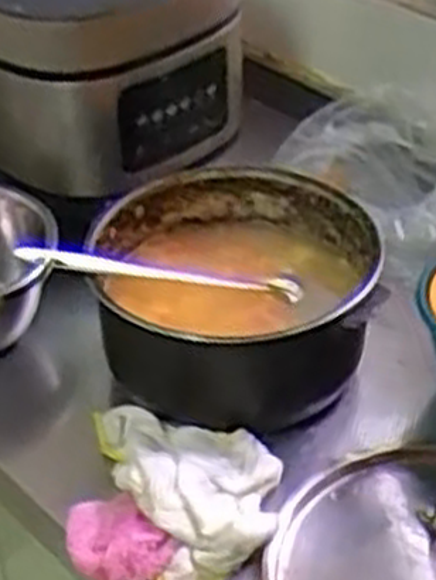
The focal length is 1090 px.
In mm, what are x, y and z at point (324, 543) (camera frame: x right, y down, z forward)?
(77, 183, 780)

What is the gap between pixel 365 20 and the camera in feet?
3.703

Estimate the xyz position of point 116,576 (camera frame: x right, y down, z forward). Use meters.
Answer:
(-0.070, 0.199, 0.742)

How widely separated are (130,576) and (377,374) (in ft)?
0.980

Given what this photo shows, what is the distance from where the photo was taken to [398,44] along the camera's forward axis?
42.59 inches

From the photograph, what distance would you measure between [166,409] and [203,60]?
0.337m

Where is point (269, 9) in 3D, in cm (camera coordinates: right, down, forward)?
(5.2, -28.8, 118.0)

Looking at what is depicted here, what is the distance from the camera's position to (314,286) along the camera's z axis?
3.019 feet

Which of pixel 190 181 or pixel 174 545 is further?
pixel 190 181

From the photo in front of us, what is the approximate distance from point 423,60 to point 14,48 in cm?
37.0

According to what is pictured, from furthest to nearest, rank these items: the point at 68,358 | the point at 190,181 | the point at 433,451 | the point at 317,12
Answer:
the point at 317,12
the point at 68,358
the point at 190,181
the point at 433,451

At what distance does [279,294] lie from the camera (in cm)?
89.2

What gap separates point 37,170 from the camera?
1.071m

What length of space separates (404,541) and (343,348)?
0.148m

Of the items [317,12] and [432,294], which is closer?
[432,294]

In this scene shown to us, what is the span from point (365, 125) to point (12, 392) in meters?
0.395

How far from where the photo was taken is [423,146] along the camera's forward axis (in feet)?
3.282

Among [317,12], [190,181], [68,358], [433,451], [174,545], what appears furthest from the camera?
[317,12]

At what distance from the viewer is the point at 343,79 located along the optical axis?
1.151m

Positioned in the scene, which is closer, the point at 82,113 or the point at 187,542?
the point at 187,542

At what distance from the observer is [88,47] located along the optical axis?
93.5 cm

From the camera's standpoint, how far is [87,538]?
0.762 metres

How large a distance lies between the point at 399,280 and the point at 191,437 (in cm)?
22.0
